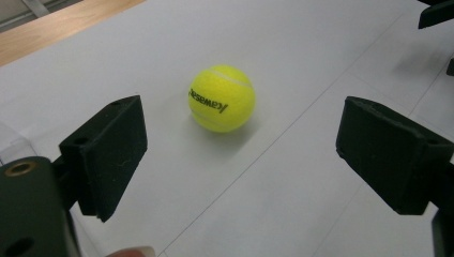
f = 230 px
Q1. Tell me the width of the tennis ball in the real world.
A1. The tennis ball: about 6 centimeters.

Q2. Estimate the distance from the camera to the tennis ball.
A2. Depth: 20 centimeters.

